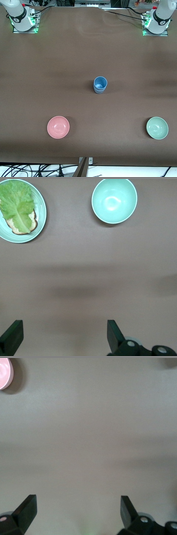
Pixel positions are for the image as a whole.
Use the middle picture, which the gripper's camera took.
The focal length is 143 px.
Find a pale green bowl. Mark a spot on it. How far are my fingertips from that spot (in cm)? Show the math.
Where the fingertips would meet: pixel (65, 323), depth ≈ 16.4 cm
Pale green bowl: pixel (114, 200), depth ≈ 46.1 cm
Ahead = object depth - fingertip depth = 46.1 - 16.4 = 29.7 cm
Right of the fingertips ≈ 14.0 cm
Down from the fingertips ≈ -28.6 cm
Distance = √(ahead² + right² + down²) = √(29.7² + 14.0² + (-28.6)²) = 43.5 cm
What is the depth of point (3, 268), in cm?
53.0
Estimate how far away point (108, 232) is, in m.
0.493
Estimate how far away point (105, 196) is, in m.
0.458
